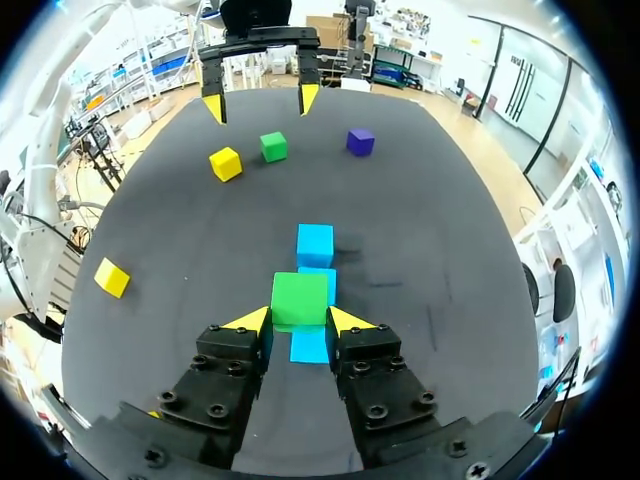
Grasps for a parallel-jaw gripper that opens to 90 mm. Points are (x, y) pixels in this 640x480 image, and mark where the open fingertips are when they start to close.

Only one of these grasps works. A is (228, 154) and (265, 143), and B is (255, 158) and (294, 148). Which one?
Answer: B

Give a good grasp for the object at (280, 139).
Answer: [[256, 156], [291, 146]]

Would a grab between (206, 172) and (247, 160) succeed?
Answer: Yes

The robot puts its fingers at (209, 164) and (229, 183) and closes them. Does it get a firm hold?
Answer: Yes

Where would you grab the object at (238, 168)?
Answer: [[209, 178], [244, 159]]

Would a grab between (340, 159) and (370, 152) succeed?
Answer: No

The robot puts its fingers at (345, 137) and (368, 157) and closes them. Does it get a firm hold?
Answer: Yes

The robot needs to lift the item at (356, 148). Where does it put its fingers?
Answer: [[346, 134], [378, 159]]

